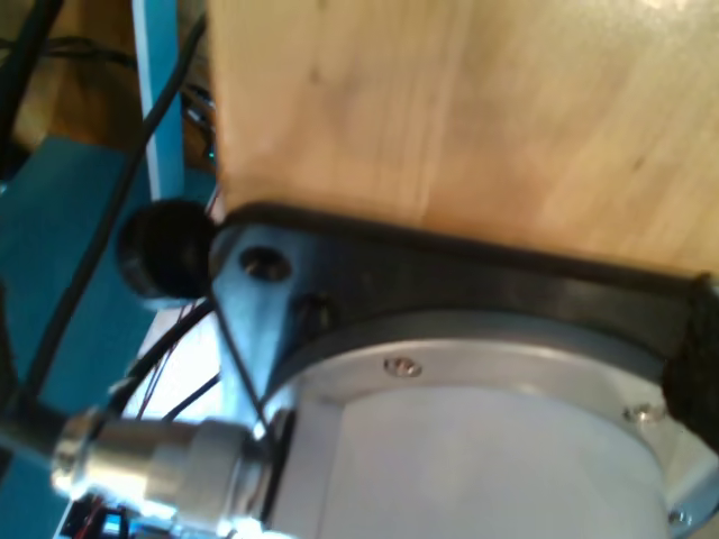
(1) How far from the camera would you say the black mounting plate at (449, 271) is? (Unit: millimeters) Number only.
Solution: 144
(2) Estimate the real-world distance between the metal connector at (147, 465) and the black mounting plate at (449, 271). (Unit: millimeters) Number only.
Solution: 84
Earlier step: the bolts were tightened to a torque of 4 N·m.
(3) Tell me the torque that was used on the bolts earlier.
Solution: The bolts were tightened to 4 N·m.
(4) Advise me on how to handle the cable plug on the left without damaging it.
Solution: Hold it by its rigid body rather than pulling on the cable, and keep it straight as you unplug it.
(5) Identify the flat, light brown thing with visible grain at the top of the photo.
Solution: It is a wooden surface, such as a board or tabletop.
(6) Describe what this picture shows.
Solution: A blurry close-up shows a pale rounded machine base on a dark plate beside a wooden surface, with a metal cable connector and black cables on the left.
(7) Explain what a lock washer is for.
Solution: A lock washer helps keep a nut or bolt from working loose under vibration.
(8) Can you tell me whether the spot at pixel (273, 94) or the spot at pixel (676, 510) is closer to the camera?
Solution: spot at pixel (273, 94)
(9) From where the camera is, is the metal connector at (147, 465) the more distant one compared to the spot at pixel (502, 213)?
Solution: yes
